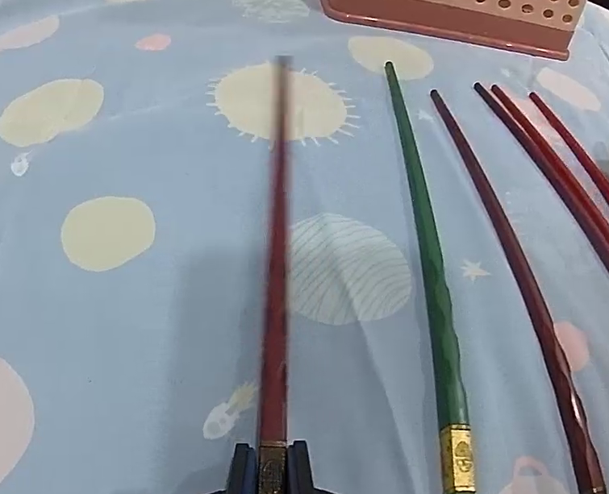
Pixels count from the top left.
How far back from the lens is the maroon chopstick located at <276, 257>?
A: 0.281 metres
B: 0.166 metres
B
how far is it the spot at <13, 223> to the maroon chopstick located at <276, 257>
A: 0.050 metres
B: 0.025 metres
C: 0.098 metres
C
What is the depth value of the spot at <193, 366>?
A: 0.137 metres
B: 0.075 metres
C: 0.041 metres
A
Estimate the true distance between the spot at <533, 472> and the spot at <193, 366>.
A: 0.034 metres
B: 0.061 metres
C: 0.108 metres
C
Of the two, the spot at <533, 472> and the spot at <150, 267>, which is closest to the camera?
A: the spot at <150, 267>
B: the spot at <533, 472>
B
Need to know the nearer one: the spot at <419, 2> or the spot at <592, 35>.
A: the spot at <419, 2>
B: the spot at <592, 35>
A
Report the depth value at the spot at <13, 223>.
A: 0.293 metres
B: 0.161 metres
B
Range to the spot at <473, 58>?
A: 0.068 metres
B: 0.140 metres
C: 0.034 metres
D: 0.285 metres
D
